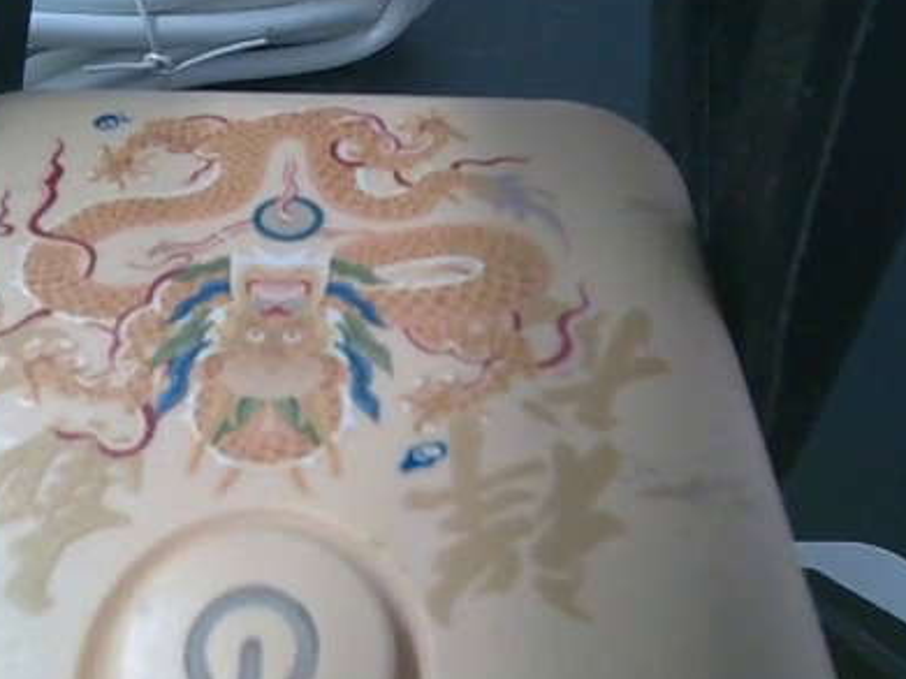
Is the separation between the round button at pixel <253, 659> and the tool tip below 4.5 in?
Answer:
yes
